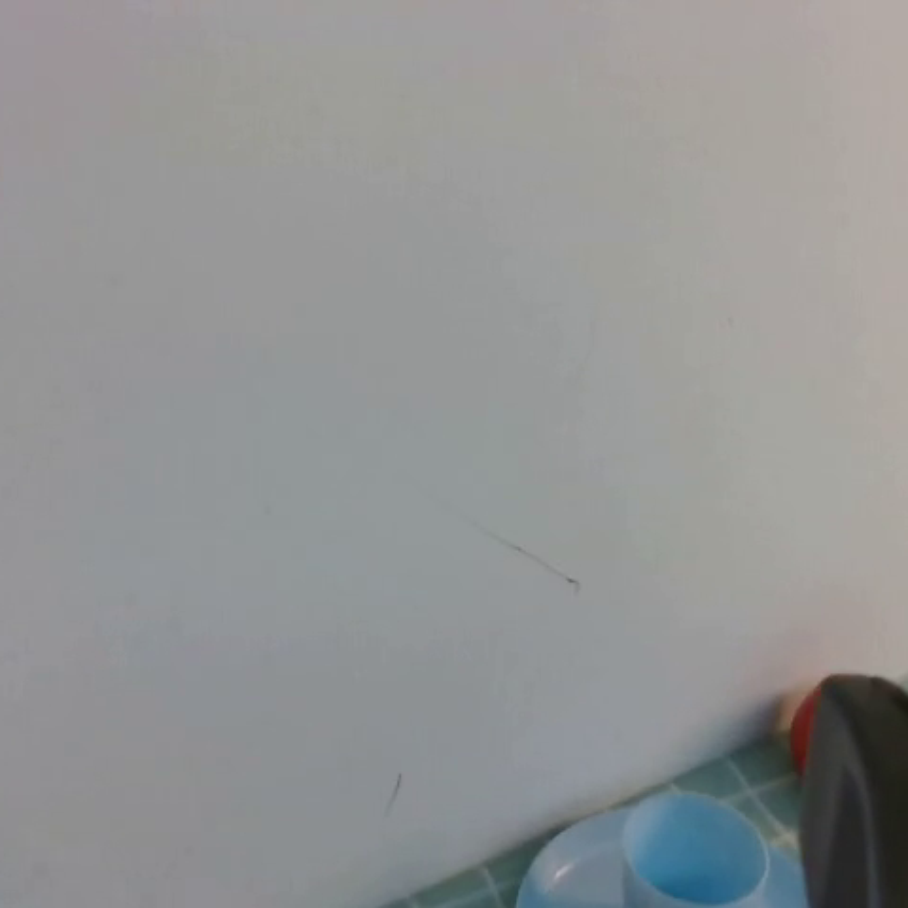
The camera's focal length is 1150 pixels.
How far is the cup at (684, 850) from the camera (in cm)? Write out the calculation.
Physical size ≈ 7.9 cm
Endpoints: (623, 850), (767, 850)
Apparent size = 767 - 623 = 144 px
Depth = focal length · physical size / apparent size = 1150 · 7.9 / 144 = 63.1 cm
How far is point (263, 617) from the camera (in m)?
0.536
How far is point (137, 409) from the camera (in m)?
0.449
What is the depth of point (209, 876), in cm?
60.7
